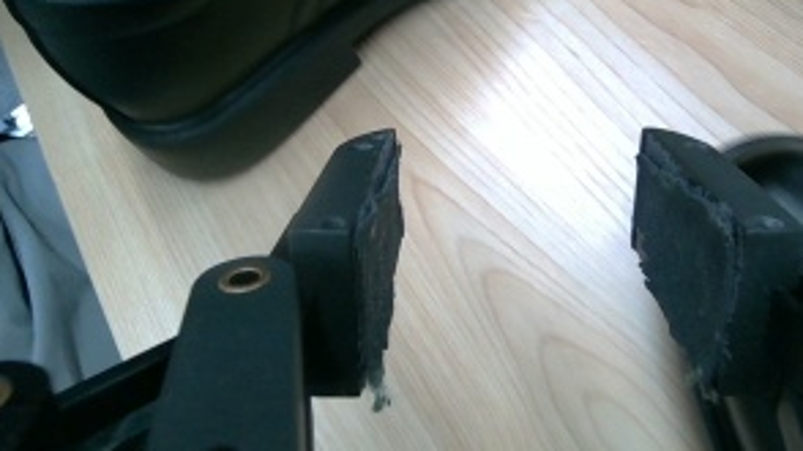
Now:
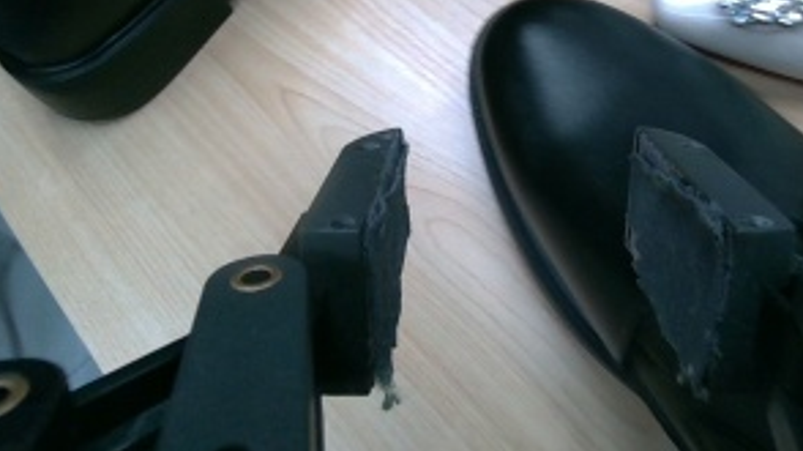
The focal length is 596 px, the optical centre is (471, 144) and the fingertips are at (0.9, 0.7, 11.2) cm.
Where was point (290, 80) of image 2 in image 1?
[423, 167]
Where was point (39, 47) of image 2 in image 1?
[147, 104]
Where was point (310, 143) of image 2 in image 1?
[443, 256]
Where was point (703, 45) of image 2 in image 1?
out of view
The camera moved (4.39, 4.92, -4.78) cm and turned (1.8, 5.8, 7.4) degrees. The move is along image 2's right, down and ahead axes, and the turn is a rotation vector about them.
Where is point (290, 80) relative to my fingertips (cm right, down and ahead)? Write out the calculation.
Same point in image 1: (423, 167)
Lens distortion: small
Corrected for the turn = (423, 167) rotated by (-1.8, -5.8, -7.4) degrees = (366, 196)
Shift in y = 196 − 80 = 116 px
Pixels from centre = 196 − 144 = 52 px
Depth = (focal length × move down − pixels from centre × move ahead) ÷ shift = (596 × 4.92 − 52 × (-4.78)) ÷ 116 = (2932.32 − (-248.56)) ÷ 116 = 3180.88 ÷ 116 = 27.4 cm
Right of the camera = (x − centre x) × depth ÷ focal length = (290 − 471) × 27.4 ÷ 596 = -8.3 cm
Down from the camera = (y − centre y) × depth ÷ focal length = (80 − 144) × 27.4 ÷ 596 = -2.9 cm
From the fingertips = (right, down, depth) − fingertips = (-8.3, -2.9, 27.4) − (0.9, 0.7, 11.2) = (-9.2, -3.6, 16.2) cm
Would the fingertips close on that exact spot? no
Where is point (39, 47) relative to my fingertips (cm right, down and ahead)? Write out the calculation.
Same point in image 1: (147, 104)
Lens distortion: small
Corrected for the turn = (147, 104) rotated by (-1.8, -5.8, -7.4) degrees = (63, 170)
Shift in y = 170 − 47 = 123 px
Pixels from centre = 170 − 144 = 26 px
Depth = (focal length × move down − pixels from centre × move ahead) ÷ shift = (596 × 4.92 − 26 × (-4.78)) ÷ 123 = (2932.32 − (-124.28)) ÷ 123 = 3056.6 ÷ 123 = 24.9 cm
Right of the camera ≈ -18.3 cm
Down from the camera ≈ -4.1 cm
From the fingertips = (right, down, depth) − fingertips = (-18.3, -4.1, 24.9) − (0.9, 0.7, 11.2) = (-19.2, -4.8, 13.7) cm
Would the fingertips close on that exact spot? no
